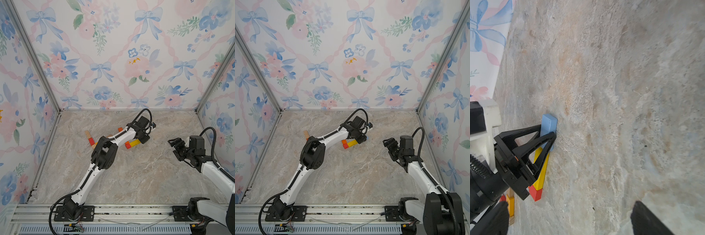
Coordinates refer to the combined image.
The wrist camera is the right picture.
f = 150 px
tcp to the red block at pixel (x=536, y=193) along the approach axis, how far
17.3 centimetres
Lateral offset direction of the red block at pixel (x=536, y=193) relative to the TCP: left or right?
left
